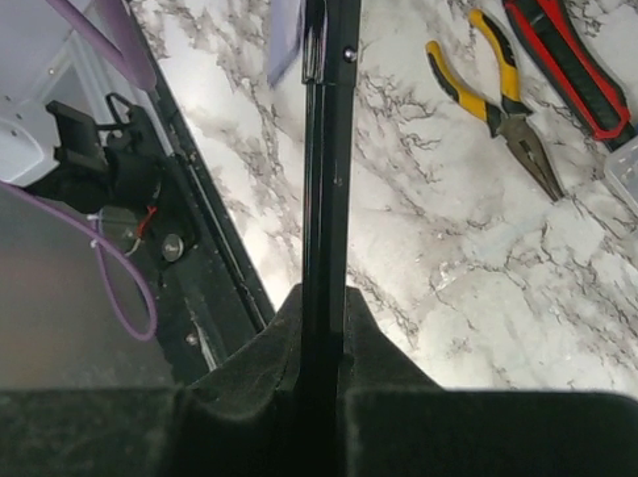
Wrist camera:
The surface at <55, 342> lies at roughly 69.6 cm from the camera.
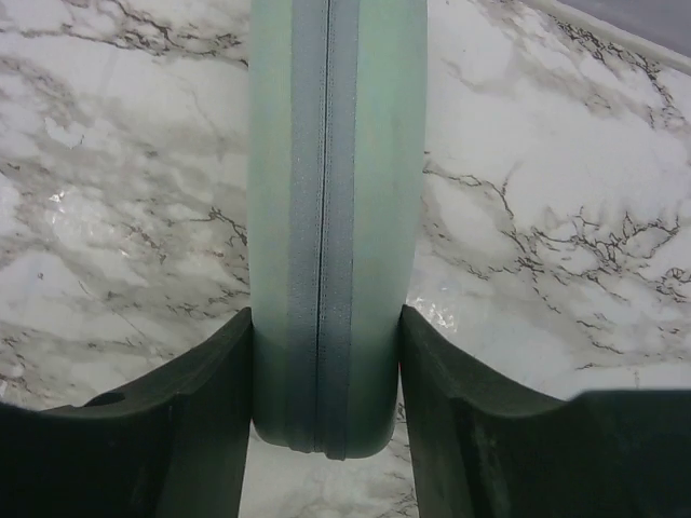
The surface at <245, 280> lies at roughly 18.5 cm from the camera.
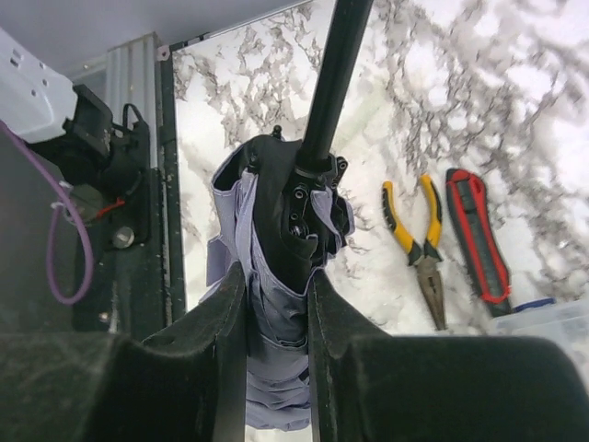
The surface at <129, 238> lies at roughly 46.4 cm from the camera.
